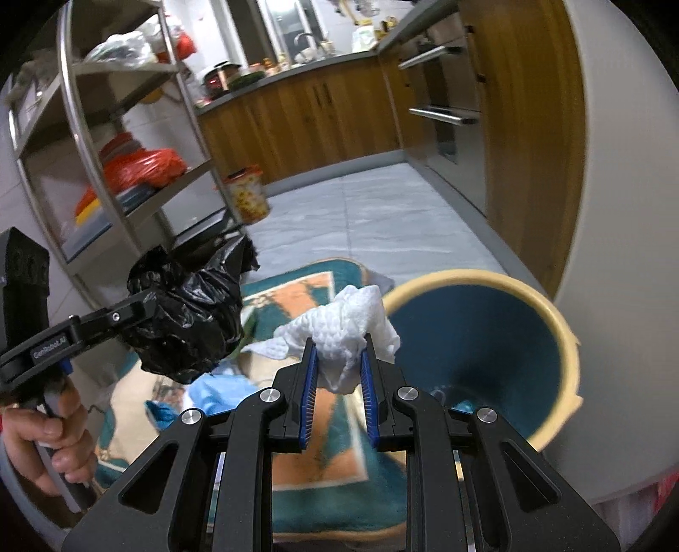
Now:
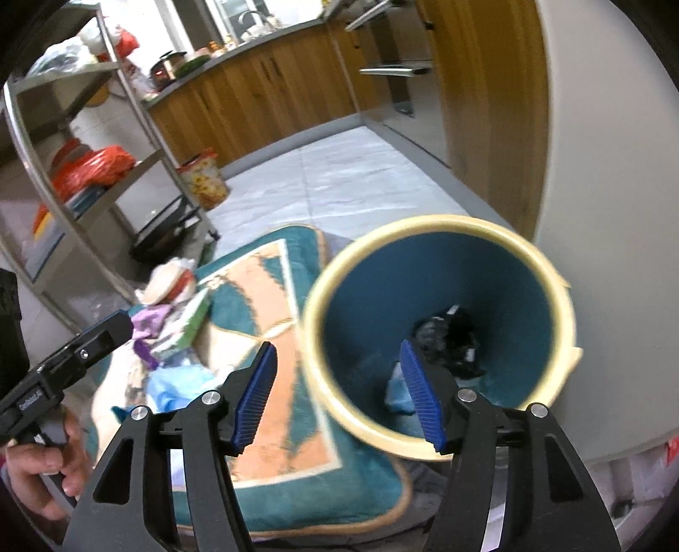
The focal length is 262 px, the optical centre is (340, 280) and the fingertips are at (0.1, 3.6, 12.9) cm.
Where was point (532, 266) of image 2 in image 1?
[549, 323]
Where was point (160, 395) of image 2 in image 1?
[204, 399]
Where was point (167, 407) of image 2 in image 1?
[210, 410]
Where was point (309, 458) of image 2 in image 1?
[339, 470]
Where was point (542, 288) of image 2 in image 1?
[556, 343]
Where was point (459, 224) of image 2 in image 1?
[493, 280]
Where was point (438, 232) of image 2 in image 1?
[474, 285]
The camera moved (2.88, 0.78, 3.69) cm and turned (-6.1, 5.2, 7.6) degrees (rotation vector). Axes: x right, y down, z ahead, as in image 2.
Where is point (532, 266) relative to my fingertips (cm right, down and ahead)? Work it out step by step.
In image 1: (549, 323)
Lens distortion: too large to triangulate
Estimated depth ≈ 21.4 cm
Right of the camera ≈ 19.6 cm
Down from the camera ≈ -1.5 cm
Offset = (right, down, depth) - fingertips = (19.6, -1.5, 21.4) - (0.1, 3.6, 12.9) = (19.5, -5.1, 8.5) cm
Is that point where the fingertips would close? no
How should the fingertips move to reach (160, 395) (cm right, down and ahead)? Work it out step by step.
In image 1: (204, 399)
Lens distortion: too large to triangulate
Estimated depth ≈ 19.5 cm
Right of the camera ≈ -17.8 cm
Down from the camera ≈ 11.3 cm
Offset = (right, down, depth) - fingertips = (-17.8, 11.3, 19.5) - (0.1, 3.6, 12.9) = (-17.9, 7.7, 6.6) cm
Is that point where the fingertips would close? no
